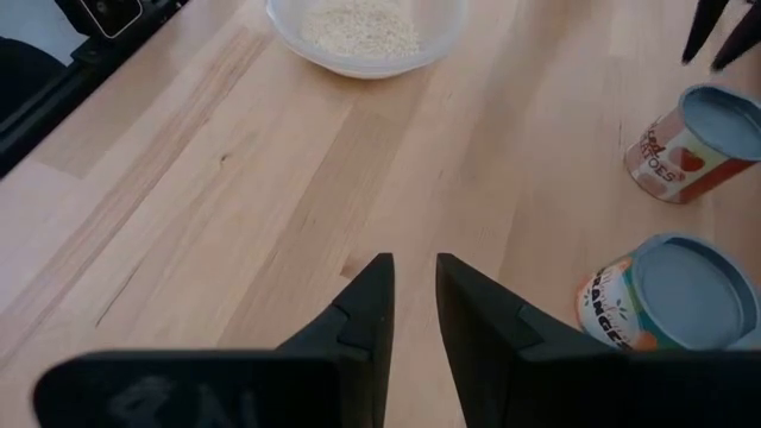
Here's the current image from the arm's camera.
> Exercise: find the lateral displacement from the fingertips to the can @ (698, 146). Tell me briefly.
About 19.4 cm right.
> How far is the can @ (698, 146) in front of your fingers, counting only the direction they point? Tell me briefly.
The can @ (698, 146): 15.0 cm.
